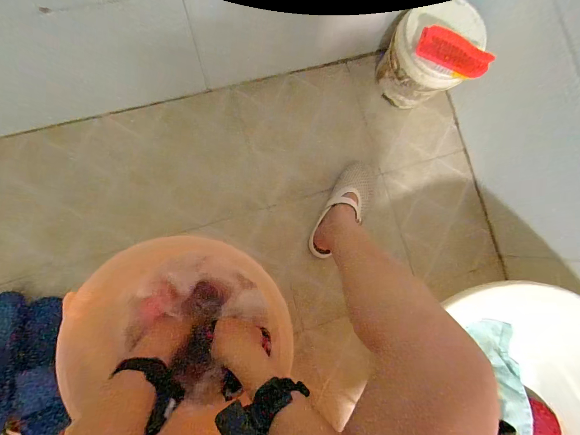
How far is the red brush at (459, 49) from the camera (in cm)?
57.0
